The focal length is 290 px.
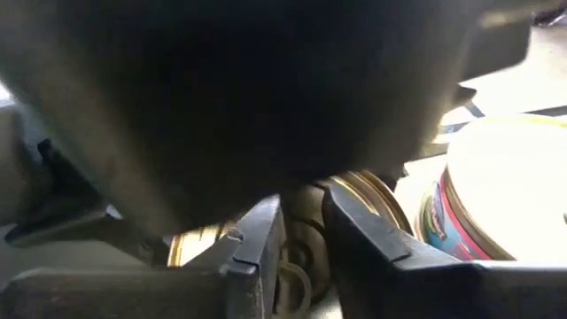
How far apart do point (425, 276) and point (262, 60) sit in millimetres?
46

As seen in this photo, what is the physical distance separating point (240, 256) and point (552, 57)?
242.1 cm

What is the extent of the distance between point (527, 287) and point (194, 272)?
0.041 metres

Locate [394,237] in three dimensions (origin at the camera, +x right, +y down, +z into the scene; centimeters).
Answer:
(2.7, 1.9, 6.9)

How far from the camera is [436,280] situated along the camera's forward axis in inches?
1.82

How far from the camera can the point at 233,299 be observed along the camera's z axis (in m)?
0.036

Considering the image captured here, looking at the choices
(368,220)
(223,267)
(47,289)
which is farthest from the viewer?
(368,220)

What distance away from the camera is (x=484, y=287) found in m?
0.037

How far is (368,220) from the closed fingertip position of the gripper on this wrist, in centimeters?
3.2

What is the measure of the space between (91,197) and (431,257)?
0.295 ft

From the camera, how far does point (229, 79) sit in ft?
0.157

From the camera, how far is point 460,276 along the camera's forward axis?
0.135ft

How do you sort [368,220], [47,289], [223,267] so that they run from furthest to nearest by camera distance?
[368,220], [223,267], [47,289]

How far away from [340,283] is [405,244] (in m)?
0.034

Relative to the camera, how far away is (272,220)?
8.0 centimetres

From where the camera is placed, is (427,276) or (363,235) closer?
(427,276)

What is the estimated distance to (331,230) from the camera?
9.8 centimetres

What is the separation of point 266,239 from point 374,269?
0.087 feet

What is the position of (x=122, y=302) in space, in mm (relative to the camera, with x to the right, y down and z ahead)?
(-19, 17, 34)

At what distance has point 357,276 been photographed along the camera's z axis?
0.253 ft

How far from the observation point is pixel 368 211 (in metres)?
0.086

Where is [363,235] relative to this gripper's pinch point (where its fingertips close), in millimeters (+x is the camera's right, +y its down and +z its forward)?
(10, 1, -36)

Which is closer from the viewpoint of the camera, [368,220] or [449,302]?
[449,302]

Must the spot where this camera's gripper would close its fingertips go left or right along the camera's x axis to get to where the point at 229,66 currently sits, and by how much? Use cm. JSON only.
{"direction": "left", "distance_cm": 1.9}

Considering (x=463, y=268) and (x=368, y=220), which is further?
(x=368, y=220)

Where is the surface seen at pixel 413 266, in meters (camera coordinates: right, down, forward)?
(0.026, 0.021, 0.057)
